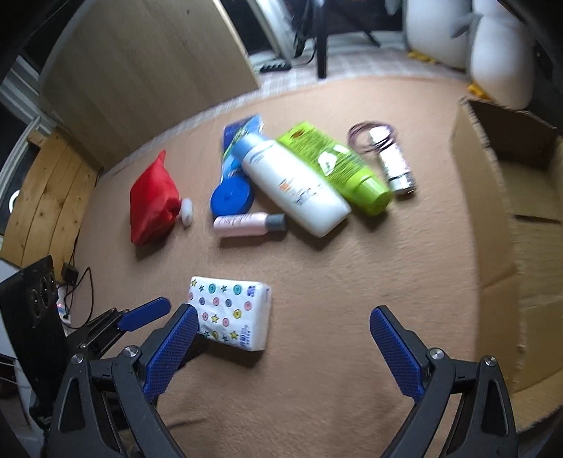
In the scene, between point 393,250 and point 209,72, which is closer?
point 393,250

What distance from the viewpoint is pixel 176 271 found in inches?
9.16

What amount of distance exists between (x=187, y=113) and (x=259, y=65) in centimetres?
19.1

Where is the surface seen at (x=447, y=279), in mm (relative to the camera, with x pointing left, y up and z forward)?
(-131, -37, 133)

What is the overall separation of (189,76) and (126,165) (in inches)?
11.66

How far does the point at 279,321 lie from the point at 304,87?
326mm

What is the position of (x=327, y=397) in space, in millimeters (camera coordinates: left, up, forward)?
(-36, -130, 130)

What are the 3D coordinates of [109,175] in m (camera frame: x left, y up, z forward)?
(0.514, 0.173, 0.493)

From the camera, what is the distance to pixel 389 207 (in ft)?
0.570

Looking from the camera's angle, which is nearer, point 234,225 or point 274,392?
point 274,392

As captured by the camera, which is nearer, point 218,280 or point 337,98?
point 218,280

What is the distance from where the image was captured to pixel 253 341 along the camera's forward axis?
0.143 metres

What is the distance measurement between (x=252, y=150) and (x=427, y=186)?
0.176 meters

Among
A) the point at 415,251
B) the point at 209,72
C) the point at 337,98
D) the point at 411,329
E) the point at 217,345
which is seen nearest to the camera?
the point at 411,329

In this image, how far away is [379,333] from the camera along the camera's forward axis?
0.311ft

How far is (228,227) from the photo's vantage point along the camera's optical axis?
203mm

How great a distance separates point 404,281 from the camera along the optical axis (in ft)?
0.480

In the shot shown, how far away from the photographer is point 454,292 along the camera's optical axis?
12.6cm

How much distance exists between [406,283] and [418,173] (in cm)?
10.6

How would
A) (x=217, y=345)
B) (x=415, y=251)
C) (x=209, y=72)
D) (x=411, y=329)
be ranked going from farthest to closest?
1. (x=209, y=72)
2. (x=217, y=345)
3. (x=415, y=251)
4. (x=411, y=329)

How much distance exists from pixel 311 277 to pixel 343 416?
122 millimetres

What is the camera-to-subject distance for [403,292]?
0.471 feet

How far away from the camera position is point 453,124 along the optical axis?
0.179 meters
